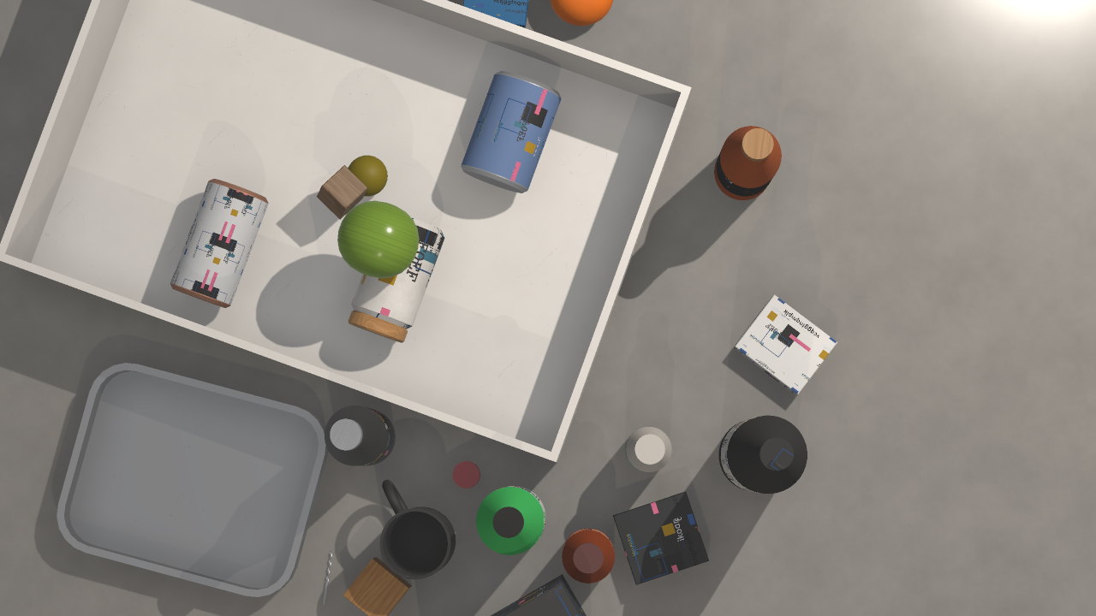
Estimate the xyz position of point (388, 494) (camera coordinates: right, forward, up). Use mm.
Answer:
(-162, 2511, -188)

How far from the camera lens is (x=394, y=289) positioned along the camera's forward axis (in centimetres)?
253.8

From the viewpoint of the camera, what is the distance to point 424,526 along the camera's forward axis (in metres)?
2.59

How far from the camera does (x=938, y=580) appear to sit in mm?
2580

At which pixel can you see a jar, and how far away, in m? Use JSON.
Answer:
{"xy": [397, 293], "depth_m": 2.538}

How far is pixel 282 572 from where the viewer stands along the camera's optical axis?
2.59m

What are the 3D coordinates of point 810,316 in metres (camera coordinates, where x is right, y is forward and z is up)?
(0.275, 2.599, -0.009)

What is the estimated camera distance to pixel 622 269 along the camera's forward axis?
2.48 metres

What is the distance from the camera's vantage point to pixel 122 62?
2.62 metres

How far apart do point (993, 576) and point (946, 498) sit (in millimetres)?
94

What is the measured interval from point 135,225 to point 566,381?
1.581 feet

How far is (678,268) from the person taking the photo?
260.4 cm

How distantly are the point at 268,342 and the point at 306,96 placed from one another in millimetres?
263

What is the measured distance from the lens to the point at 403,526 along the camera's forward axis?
2.59 meters

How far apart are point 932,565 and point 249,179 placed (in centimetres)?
82.1
